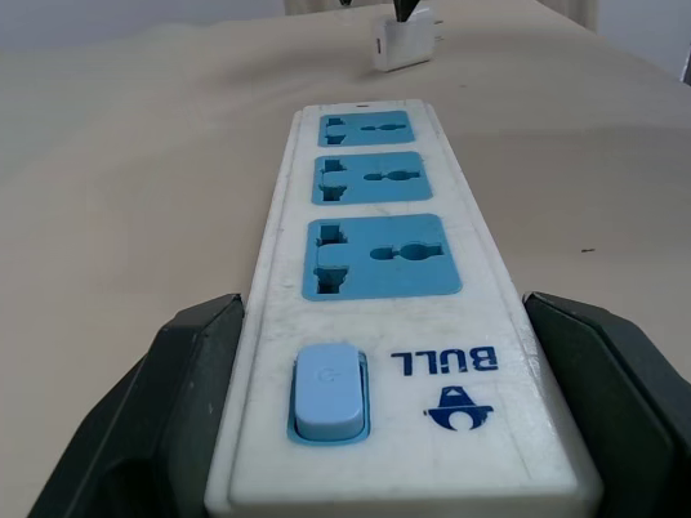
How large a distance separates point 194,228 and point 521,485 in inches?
6.68

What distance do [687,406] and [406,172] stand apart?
108 millimetres

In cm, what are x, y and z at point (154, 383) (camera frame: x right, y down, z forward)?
(-2.6, 1.7, 6.9)

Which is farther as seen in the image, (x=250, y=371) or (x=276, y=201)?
(x=276, y=201)

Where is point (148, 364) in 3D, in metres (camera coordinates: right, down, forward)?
(-0.029, 0.015, 0.073)

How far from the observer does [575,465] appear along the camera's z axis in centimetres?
6.9

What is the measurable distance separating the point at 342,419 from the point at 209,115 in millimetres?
300

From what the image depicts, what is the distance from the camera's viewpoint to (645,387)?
6.5cm

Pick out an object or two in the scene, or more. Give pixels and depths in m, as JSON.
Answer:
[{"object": "charger", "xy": [405, 39], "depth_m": 0.365}]

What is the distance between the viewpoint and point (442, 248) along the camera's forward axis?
0.388ft

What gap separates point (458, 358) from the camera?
87 mm

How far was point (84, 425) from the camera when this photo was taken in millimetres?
64

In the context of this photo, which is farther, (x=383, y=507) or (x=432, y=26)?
(x=432, y=26)

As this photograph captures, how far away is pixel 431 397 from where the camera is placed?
0.080 m

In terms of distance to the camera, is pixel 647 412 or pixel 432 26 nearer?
pixel 647 412

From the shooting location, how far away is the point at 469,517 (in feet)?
0.228

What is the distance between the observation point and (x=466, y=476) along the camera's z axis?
69 millimetres

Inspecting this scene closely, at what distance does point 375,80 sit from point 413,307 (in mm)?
292
